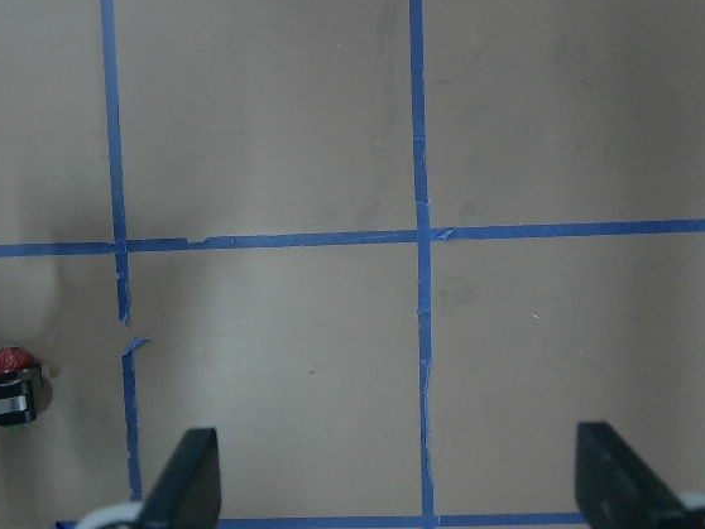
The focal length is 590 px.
* **tool tip to the red strawberry:** 41.1 centimeters
